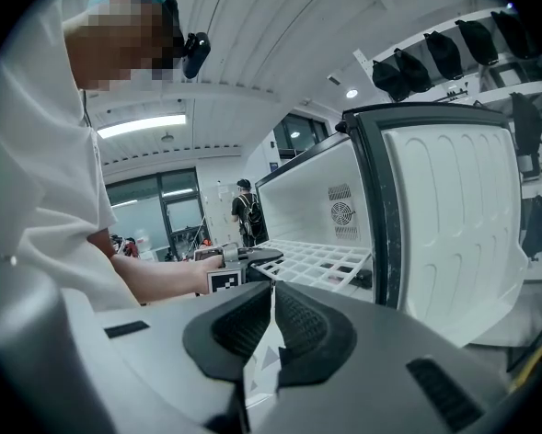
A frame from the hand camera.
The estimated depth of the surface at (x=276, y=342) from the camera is 1 foot.
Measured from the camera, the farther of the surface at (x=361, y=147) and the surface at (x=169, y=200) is the surface at (x=169, y=200).
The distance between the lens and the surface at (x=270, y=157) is 12 feet.
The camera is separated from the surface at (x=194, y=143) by 8 feet.
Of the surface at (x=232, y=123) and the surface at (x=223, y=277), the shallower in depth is the surface at (x=223, y=277).
